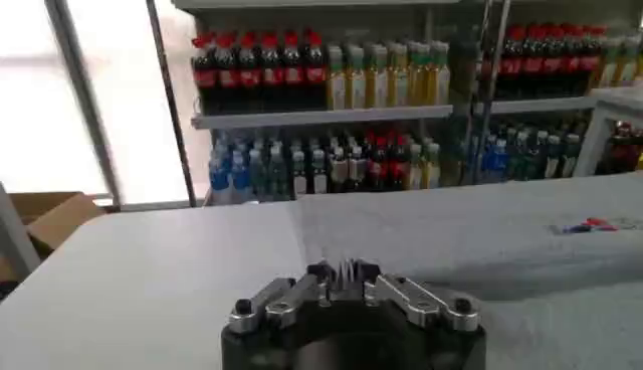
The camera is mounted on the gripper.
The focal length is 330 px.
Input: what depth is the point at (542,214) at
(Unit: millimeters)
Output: About 367 mm.
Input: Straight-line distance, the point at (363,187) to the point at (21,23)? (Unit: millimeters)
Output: About 1654 mm.
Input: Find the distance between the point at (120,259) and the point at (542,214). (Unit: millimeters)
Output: About 442 mm.
